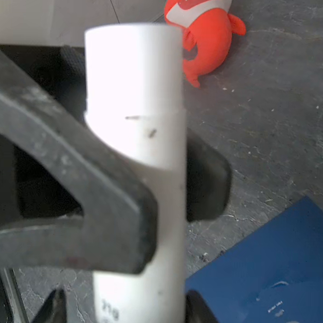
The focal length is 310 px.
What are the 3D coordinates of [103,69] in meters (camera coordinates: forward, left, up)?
(0.068, 0.014, 0.020)

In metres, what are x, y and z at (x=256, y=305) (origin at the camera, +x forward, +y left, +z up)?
(0.362, -0.098, -0.141)

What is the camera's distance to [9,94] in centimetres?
7.1

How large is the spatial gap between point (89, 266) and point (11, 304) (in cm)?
43.4

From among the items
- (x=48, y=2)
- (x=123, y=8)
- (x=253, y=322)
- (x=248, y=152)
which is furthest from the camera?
(x=123, y=8)

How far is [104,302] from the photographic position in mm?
78

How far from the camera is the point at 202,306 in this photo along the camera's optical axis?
89mm

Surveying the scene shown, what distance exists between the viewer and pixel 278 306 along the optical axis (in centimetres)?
35.8

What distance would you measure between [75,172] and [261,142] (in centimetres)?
42.9

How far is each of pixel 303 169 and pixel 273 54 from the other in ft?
0.71

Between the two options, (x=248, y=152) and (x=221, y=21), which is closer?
(x=248, y=152)

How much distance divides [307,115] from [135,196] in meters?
0.46

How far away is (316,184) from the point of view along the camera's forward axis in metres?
0.42

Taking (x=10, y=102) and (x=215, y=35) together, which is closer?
(x=10, y=102)

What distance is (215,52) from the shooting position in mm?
531

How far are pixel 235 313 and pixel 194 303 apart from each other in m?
0.30

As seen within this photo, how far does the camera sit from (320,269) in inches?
14.48

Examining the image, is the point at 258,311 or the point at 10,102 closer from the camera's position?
the point at 10,102

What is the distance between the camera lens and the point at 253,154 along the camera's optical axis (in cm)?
45.6

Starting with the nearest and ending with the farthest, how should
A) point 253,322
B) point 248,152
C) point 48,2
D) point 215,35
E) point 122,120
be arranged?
point 122,120 → point 48,2 → point 253,322 → point 248,152 → point 215,35

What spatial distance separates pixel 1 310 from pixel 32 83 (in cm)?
43.7

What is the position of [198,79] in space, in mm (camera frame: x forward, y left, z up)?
(559, -63, 140)

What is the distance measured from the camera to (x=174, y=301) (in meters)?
0.08
